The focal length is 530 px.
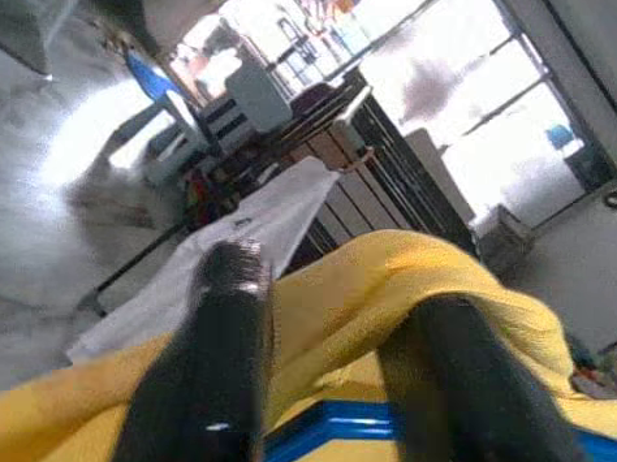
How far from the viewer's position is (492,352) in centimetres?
7.0

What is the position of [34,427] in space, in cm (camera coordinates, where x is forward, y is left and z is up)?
(9.5, 5.1, -3.7)

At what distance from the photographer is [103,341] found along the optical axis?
38.05 inches

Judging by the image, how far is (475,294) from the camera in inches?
3.24

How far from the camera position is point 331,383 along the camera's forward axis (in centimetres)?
10.1

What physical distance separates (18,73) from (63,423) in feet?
3.468

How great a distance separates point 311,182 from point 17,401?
0.943m

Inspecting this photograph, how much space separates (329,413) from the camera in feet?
0.341

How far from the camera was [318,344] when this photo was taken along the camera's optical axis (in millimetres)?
87

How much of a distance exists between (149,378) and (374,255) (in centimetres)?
4.3

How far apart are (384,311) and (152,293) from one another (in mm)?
955

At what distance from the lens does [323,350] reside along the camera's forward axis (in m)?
0.086

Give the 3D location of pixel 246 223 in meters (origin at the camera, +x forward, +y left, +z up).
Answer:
(0.994, 0.118, 0.014)

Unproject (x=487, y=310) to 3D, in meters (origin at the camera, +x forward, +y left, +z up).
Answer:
(0.083, -0.028, -0.012)

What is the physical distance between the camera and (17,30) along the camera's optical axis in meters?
1.011

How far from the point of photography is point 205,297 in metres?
0.075
